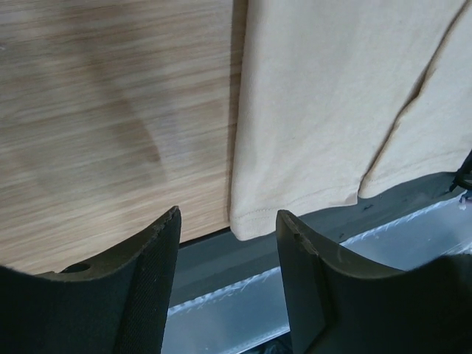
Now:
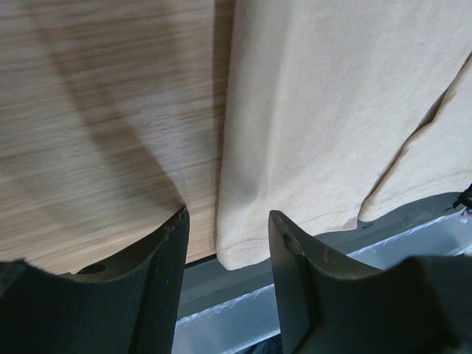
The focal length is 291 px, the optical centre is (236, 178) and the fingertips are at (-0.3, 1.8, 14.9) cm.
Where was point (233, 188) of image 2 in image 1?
[246, 155]
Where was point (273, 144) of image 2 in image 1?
[280, 111]
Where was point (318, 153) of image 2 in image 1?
[319, 123]
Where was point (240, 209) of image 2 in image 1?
[251, 176]
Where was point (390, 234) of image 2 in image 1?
[391, 218]
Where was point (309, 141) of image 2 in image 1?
[310, 111]
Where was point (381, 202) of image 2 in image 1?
[379, 178]
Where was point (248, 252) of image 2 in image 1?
[259, 222]
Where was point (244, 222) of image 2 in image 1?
[255, 191]
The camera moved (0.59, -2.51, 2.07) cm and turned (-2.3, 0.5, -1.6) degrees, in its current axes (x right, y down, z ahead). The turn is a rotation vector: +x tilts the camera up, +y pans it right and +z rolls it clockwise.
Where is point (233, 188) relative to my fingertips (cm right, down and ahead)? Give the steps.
Same point in image 1: (246, 155)
Lens distortion: small
With the camera's turn undone = (246, 155) rotated by (2.3, -0.5, 1.6) degrees = (244, 143)
Shift in y = 143 - 188 = -45 px
Pixels from centre = 143 - 178 = -35 px
Depth = (focal length * move down - pixels from centre * move ahead) / shift = (291 * (-2.51) - (-35) * 2.07) / (-45) = (-730.41 - (-72.45)) / (-45) = -657.96 / (-45) = 14.6 cm
Right of the camera = (x - centre x) * depth / focal length = (233 - 236) * 14.6 / 291 = -0.2 cm
Down from the camera = (y - centre y) * depth / focal length = (188 - 178) * 14.6 / 291 = 0.5 cm
From the fingertips = (right, down, depth) - fingertips = (-0.2, 0.5, 14.6) - (-0.3, 1.8, 14.9) = (0.1, -1.3, -0.3) cm
Between the fingers? maybe
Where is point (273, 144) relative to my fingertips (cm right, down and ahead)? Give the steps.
Same point in image 1: (280, 111)
Lens distortion: small
With the camera's turn undone = (280, 111) rotated by (2.3, -0.5, 1.6) degrees = (280, 100)
Shift in y = 100 - 144 = -44 px
Pixels from centre = 100 - 178 = -78 px
Depth = (focal length * move down - pixels from centre * move ahead) / shift = (291 * (-2.51) - (-78) * 2.07) / (-44) = (-730.41 - (-161.46)) / (-44) = -568.95 / (-44) = 12.9 cm
Right of the camera = (x - centre x) * depth / focal length = (273 - 236) * 12.9 / 291 = 1.6 cm
Down from the camera = (y - centre y) * depth / focal length = (144 - 178) * 12.9 / 291 = -1.5 cm
From the fingertips = (right, down, depth) - fingertips = (1.6, -1.5, 12.9) - (-0.3, 1.8, 14.9) = (1.9, -3.3, -2.0) cm
Between the fingers? no
